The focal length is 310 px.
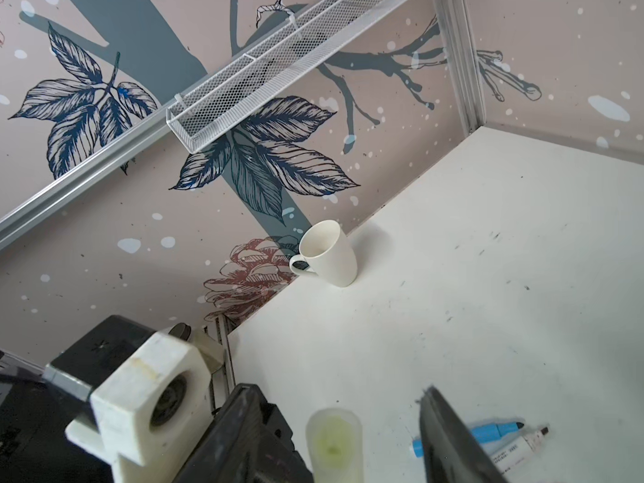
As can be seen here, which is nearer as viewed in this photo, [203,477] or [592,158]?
[203,477]

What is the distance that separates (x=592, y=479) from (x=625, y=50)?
505 millimetres

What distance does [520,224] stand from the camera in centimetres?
46.9

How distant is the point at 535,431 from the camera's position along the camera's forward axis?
0.314 meters

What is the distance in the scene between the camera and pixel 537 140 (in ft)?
1.828

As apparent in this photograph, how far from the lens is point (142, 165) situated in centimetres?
52.6

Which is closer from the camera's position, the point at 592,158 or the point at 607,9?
the point at 607,9

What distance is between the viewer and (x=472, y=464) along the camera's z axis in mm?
66

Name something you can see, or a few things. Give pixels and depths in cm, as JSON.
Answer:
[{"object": "white pen", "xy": [518, 451], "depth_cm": 30.1}, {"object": "blue pen", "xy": [490, 432], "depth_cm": 32.3}]

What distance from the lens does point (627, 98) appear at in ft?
1.417

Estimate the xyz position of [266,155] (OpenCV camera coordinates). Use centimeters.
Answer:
(-10.5, -15.6, 59.4)

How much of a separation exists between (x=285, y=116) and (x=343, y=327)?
14.63 inches

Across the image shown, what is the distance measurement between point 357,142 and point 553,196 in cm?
36.8

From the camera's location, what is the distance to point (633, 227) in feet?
1.250

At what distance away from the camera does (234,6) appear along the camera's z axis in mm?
474

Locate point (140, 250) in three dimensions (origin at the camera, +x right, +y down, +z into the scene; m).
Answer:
(-0.334, 0.014, 0.590)

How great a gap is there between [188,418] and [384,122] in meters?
0.636

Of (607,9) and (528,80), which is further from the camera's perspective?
(528,80)
